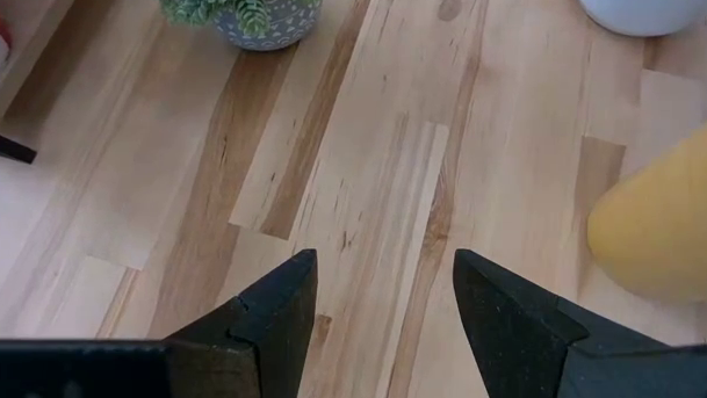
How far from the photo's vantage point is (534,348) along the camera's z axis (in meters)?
0.068

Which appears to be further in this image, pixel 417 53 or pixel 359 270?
pixel 417 53

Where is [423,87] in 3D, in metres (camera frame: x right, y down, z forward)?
(0.053, -0.085, 0.286)

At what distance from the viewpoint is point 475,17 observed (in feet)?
0.999

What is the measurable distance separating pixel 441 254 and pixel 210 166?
174 millimetres

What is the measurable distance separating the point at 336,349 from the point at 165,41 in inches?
10.79

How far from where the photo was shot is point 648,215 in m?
0.189

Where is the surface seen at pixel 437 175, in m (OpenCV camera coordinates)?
(0.059, -0.016, 0.265)

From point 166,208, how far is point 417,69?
8.35 inches

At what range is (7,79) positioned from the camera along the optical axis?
9.88 inches

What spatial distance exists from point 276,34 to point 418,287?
20.1cm

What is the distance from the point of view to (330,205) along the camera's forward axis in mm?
261

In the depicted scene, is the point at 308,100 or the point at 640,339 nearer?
the point at 640,339

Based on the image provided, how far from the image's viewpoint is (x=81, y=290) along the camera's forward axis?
0.814 feet

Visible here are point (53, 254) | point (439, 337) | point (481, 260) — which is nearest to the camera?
point (481, 260)

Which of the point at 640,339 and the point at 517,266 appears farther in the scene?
the point at 517,266

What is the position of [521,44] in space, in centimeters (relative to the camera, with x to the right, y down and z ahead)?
(13.3, -12.2, 29.6)

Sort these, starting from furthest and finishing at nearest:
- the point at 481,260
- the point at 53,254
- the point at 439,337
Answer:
the point at 53,254 > the point at 439,337 > the point at 481,260

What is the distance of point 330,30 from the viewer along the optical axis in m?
0.305

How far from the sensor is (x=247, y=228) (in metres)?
0.258

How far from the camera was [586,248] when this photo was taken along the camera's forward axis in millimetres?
246

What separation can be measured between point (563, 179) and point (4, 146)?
388 mm
